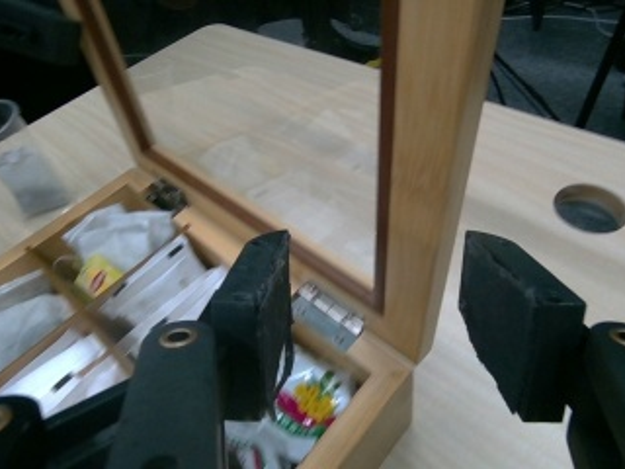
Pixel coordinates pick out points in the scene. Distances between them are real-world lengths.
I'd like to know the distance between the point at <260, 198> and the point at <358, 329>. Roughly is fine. Around 8 centimeters
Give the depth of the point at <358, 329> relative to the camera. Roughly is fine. Around 19 centimeters
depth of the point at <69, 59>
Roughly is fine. Around 22 centimeters
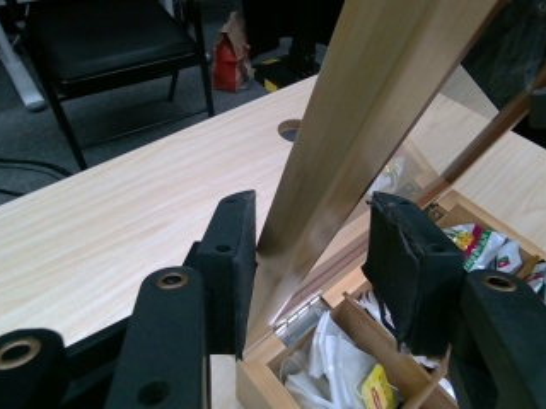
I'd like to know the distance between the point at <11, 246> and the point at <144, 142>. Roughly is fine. Around 110 centimeters
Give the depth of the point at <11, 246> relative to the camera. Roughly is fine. Around 33 centimeters
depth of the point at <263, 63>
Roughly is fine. Around 168 centimeters
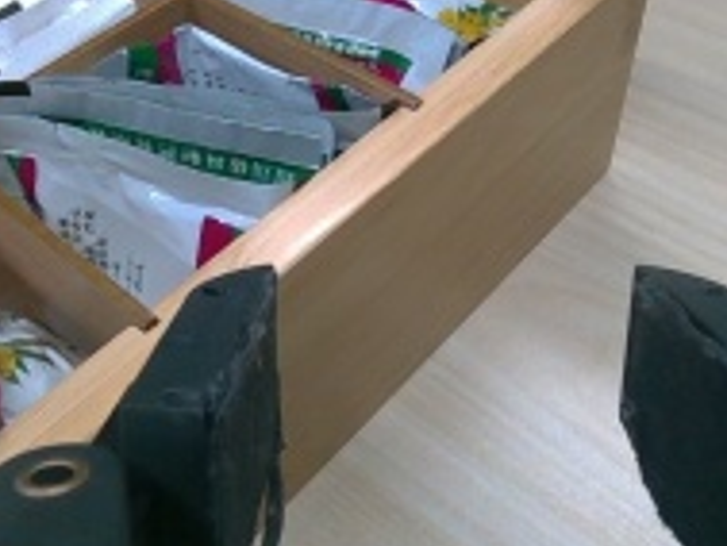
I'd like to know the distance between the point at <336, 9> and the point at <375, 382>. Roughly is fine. Around 9 centimeters
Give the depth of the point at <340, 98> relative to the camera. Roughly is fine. Around 17 centimeters
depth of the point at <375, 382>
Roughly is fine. Around 20 centimeters
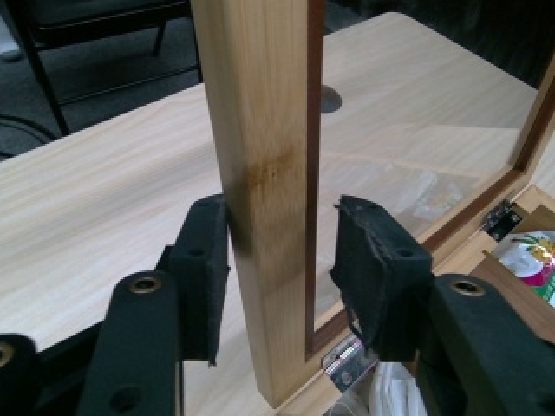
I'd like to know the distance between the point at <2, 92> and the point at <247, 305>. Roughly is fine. Around 150 centimeters
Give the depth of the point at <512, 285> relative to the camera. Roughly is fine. Around 22 centimeters
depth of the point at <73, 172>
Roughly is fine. Around 30 centimeters
